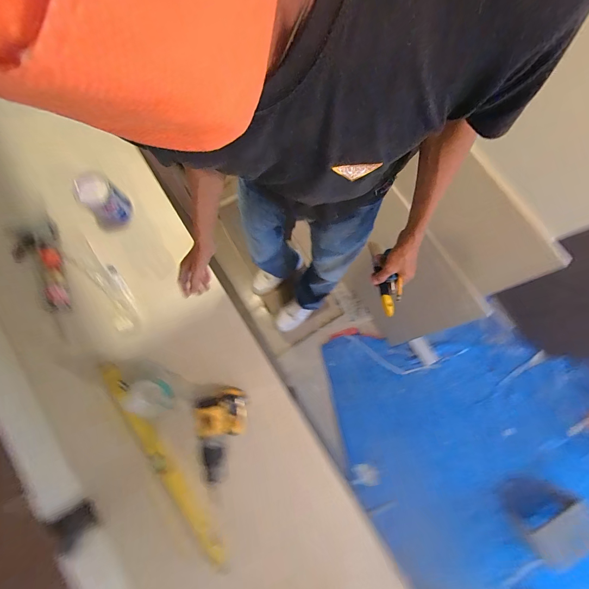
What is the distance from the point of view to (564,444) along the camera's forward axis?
179.3cm

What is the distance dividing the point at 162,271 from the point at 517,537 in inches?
81.35

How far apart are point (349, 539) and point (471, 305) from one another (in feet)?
2.820

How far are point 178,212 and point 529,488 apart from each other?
215.3 centimetres

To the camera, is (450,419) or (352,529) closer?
(352,529)

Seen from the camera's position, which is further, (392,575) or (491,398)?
(491,398)

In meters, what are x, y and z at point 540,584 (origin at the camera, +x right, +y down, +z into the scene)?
(1.253, 1.474, 1.538)

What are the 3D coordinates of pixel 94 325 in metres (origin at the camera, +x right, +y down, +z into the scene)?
(-0.601, 0.094, 0.907)

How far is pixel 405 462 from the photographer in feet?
5.399

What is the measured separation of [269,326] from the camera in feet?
6.046

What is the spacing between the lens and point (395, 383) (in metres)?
1.751

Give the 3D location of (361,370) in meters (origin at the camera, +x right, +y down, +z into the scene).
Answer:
(0.391, 0.446, 1.778)

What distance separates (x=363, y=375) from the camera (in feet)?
5.809

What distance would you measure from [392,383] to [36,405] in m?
1.588

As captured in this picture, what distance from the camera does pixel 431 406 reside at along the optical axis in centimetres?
169.7

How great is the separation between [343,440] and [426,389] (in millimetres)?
554

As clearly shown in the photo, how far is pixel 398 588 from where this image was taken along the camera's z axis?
77.4cm

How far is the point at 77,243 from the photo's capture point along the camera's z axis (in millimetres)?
938

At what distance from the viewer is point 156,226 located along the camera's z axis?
96.6 cm

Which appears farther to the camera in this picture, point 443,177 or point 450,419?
point 450,419

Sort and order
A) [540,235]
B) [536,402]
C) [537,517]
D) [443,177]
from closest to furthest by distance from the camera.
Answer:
1. [443,177]
2. [540,235]
3. [537,517]
4. [536,402]

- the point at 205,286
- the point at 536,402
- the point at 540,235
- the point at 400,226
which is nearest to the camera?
the point at 205,286

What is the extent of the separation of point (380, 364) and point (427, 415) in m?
0.371
